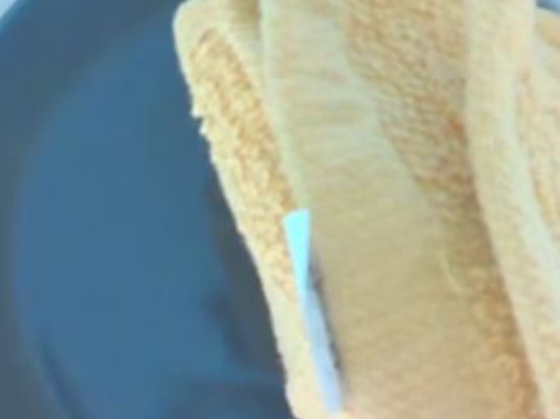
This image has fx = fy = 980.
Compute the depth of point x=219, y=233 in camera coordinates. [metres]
Approximately 0.296 metres
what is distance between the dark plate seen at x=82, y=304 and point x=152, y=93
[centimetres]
Approximately 6.6 centimetres
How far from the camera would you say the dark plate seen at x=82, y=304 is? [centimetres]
Approximately 29.3 centimetres
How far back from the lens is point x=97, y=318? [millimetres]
Approximately 292 millimetres
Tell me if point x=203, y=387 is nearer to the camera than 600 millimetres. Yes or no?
Yes
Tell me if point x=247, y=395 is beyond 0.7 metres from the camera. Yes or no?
No
